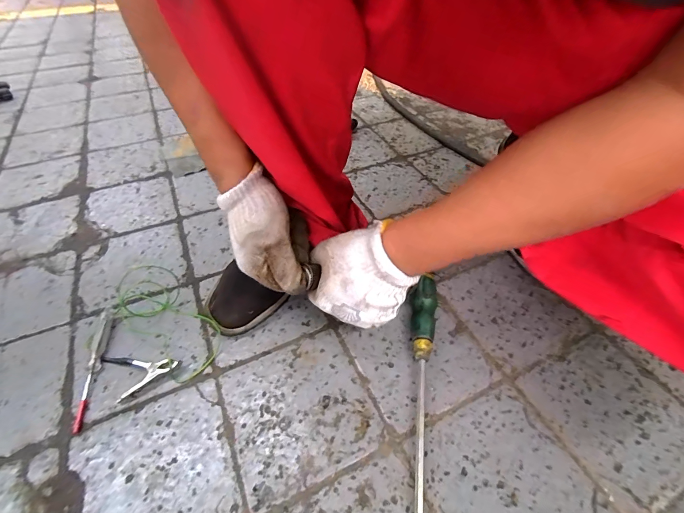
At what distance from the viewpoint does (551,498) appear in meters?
0.311

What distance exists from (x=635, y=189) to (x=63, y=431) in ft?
1.789

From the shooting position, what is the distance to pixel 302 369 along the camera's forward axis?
0.396 meters

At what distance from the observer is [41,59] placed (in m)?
1.088

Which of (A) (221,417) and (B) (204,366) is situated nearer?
(A) (221,417)

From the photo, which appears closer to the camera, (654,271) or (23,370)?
(654,271)

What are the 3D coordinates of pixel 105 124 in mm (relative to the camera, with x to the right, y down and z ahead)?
(-562, -313, 795)

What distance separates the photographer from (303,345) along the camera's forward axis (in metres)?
0.417

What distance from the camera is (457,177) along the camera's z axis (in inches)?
26.70

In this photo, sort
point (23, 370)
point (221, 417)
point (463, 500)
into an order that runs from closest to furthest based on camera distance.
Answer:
point (463, 500) → point (221, 417) → point (23, 370)

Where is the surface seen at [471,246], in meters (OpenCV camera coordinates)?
(0.109, -0.008, 0.281)

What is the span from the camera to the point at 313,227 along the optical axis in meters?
0.393

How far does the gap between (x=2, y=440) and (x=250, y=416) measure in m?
0.251

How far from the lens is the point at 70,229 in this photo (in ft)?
1.828

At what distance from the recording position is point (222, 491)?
31.5cm

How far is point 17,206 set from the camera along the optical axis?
23.40 inches

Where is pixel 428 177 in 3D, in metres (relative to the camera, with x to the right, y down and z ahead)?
(0.173, -0.160, 0.671)

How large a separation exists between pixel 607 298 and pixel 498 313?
14.3 cm

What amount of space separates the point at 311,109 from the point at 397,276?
16.8 centimetres

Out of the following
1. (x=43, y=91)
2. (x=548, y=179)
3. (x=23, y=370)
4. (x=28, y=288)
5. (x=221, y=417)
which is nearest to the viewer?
(x=548, y=179)

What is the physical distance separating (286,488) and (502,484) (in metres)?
0.206

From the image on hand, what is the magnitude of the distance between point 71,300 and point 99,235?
13.1 cm
